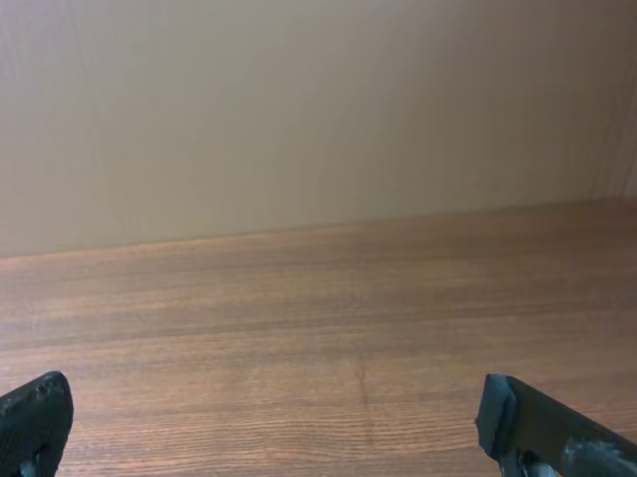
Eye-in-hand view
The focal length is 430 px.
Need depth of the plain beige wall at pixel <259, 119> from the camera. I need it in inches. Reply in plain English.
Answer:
It's about 22.3 inches away.
